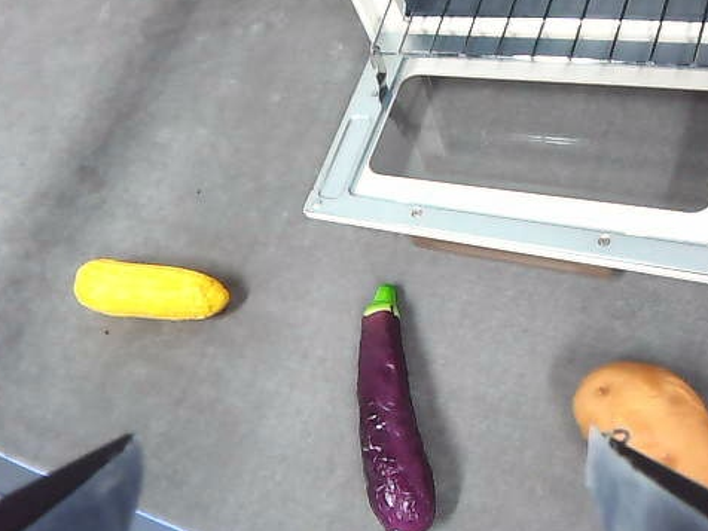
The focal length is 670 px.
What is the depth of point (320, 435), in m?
0.457
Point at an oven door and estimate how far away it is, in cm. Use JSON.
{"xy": [555, 161], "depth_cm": 47.8}
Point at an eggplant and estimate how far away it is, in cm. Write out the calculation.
Position in the image: (391, 414)
Edges: (359, 417), (414, 408)
Span in pixels = sqrt((414 - 359)**2 + (417 - 408)**2) = 56 px
Actual span ~ 3.5 cm
Depth = focal length * actual span / span in pixels = 670 * 3.5 / 56 = 41.9 cm
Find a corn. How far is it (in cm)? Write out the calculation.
Position in the image: (150, 287)
Edges: (75, 283), (229, 300)
Span in pixels = sqrt((229 - 75)**2 + (300 - 283)**2) = 155 px
Actual span ~ 12.4 cm
Depth = focal length * actual span / span in pixels = 670 * 12.4 / 155 = 53.6 cm
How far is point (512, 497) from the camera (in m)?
0.404
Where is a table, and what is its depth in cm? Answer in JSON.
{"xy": [185, 145], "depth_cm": 59.4}
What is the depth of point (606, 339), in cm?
42.1
